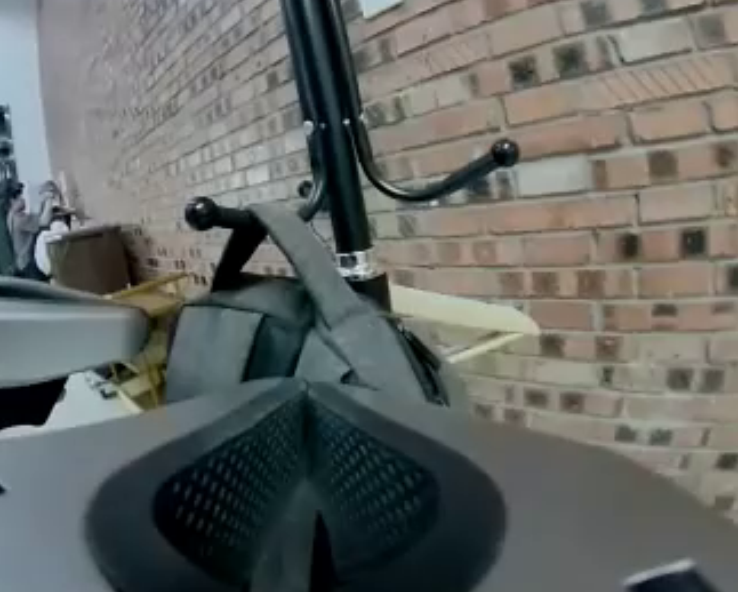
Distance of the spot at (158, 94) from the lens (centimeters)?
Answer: 108.5 centimeters
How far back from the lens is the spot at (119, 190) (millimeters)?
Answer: 1691 millimeters
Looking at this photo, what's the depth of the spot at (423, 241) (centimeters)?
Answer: 69.5 centimeters
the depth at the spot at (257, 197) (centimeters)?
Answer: 94.2 centimeters
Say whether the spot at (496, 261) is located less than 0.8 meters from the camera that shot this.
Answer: yes
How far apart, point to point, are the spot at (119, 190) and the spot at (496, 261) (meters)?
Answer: 2.103 meters
